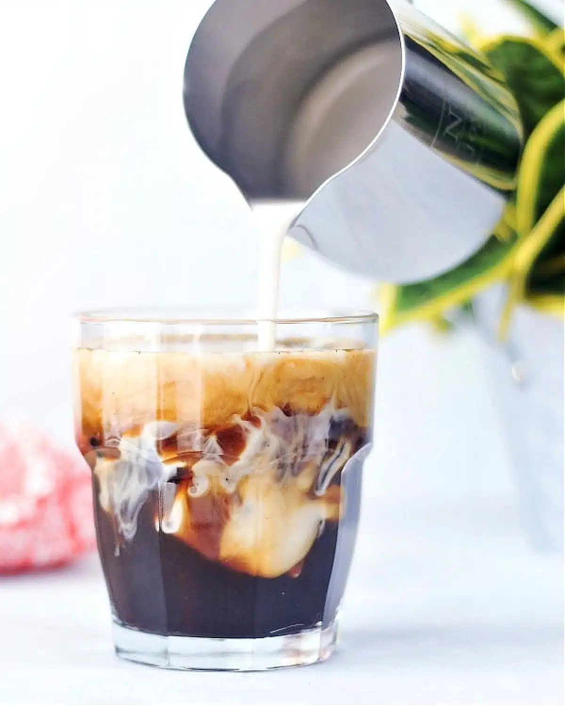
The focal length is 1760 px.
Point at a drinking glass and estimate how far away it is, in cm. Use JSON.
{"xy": [226, 481], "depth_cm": 46.6}
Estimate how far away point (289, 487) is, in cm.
47.0
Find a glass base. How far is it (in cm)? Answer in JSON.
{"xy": [224, 650], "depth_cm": 47.2}
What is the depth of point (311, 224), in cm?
51.1
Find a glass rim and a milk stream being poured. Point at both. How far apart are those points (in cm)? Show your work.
Glass rim: at (217, 320), depth ~ 46.5 cm
Milk stream being poured: at (271, 262), depth ~ 50.7 cm
Gap in the image plane ~ 2.3 cm
Depth gap = 50.7 - 46.5 = 4.2 cm
Straight-line distance = sqrt(gap in the image plane**2 + depth gap**2) = sqrt(2.3**2 + 4.2**2) = 4.8 cm
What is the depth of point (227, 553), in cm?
46.8
